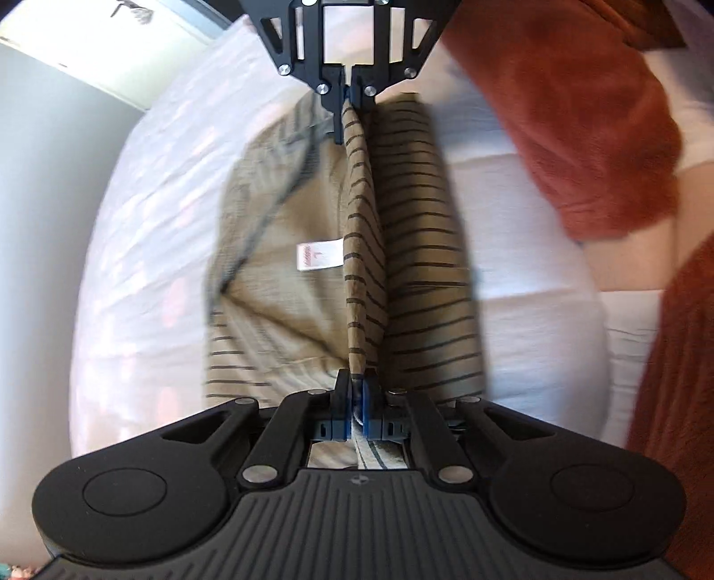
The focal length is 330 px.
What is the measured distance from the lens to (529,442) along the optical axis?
64 millimetres

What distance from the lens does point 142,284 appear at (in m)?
0.46

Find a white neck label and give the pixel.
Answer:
(319, 254)

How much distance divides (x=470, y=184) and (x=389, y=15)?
11.9 centimetres

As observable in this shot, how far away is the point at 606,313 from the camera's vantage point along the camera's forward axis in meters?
0.14

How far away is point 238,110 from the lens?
419 mm

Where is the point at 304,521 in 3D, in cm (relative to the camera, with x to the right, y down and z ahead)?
(-0.9, 3.7, 4.6)

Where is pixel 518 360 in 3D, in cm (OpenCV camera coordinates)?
(8.7, 3.4, 16.3)

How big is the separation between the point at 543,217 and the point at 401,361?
11.9 centimetres

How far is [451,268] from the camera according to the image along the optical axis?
0.608 feet

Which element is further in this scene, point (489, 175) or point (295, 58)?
point (489, 175)

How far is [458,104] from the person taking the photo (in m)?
0.21

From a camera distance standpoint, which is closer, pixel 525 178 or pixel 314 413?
pixel 314 413

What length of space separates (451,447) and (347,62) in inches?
14.77

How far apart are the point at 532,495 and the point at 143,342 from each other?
0.49 m

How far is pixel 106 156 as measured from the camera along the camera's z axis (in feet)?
5.10

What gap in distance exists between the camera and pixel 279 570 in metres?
0.04

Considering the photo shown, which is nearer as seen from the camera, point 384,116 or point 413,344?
point 413,344
